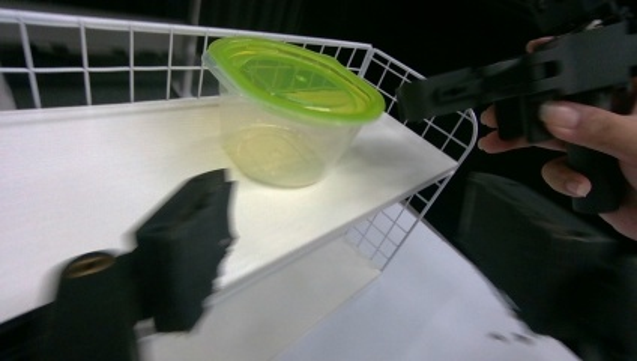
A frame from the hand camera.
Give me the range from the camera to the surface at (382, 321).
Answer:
16 in
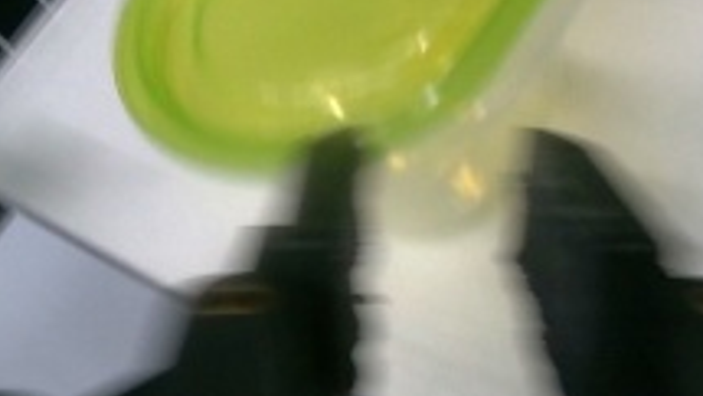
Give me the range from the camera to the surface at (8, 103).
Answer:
11 in
